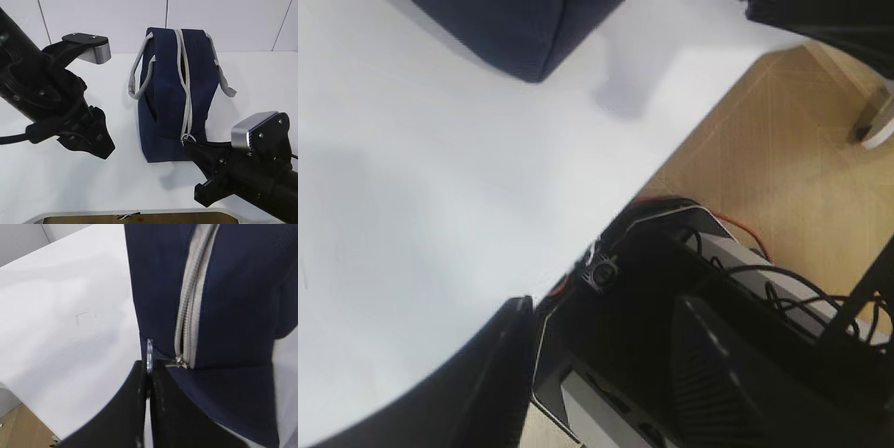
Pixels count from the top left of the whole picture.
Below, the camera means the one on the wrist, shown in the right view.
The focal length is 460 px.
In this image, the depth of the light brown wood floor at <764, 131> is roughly 45.7 inches.
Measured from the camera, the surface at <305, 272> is 9.9 inches away.
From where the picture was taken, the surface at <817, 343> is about 19.9 inches away.
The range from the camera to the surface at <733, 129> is 44.8 inches.
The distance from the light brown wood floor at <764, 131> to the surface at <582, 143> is 38.8 inches.
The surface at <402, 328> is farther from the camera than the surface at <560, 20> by 2.4 inches.
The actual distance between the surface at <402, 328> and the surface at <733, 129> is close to 40.2 inches.
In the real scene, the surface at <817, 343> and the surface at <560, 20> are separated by 18.1 inches, point to point.
